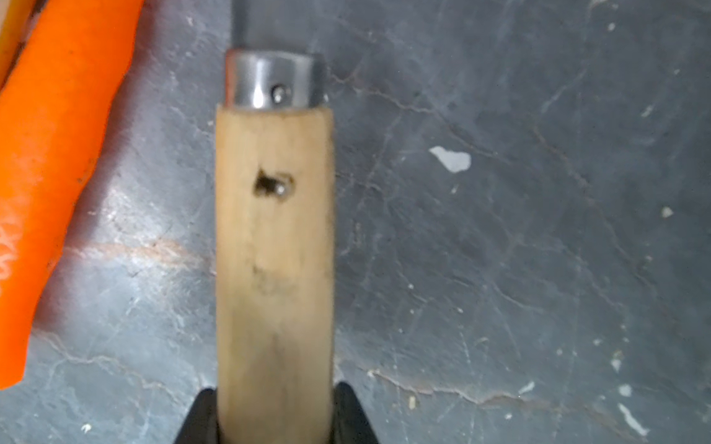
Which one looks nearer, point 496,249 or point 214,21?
point 214,21

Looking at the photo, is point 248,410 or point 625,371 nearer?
point 248,410

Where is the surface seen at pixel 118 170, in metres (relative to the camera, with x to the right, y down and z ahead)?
(-0.064, -0.013, 0.102)

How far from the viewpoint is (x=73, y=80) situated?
8.1 cm

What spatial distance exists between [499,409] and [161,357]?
0.104 meters

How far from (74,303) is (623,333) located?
162mm

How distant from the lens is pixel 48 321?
109 mm

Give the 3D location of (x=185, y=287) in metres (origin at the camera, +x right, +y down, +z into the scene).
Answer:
(-0.049, 0.017, 0.115)

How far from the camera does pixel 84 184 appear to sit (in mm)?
93

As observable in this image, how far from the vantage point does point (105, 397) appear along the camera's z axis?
119 mm

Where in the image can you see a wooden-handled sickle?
(273, 252)

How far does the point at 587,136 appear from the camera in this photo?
0.419ft

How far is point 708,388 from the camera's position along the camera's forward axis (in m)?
0.157

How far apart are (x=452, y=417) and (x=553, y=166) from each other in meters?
0.076

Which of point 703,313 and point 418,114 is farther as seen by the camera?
point 703,313

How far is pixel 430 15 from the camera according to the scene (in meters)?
0.110

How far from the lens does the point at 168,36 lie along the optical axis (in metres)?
0.096
